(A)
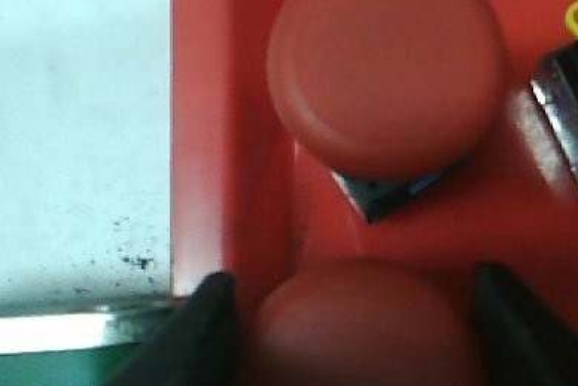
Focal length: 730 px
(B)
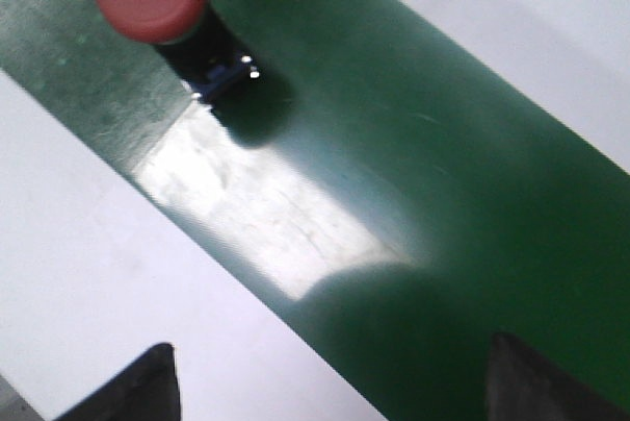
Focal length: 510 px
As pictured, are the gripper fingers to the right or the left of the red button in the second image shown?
right
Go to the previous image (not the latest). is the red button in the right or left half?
right
